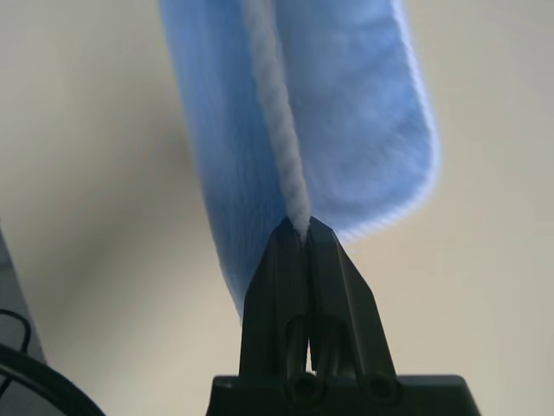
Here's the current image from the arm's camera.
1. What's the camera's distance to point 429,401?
about 6.2 cm
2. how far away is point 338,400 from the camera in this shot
about 6.3 cm
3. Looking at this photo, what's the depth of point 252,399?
about 6.3 cm
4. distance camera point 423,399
about 6.2 cm
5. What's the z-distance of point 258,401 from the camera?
about 6.3 cm
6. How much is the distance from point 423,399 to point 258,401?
about 3.1 cm
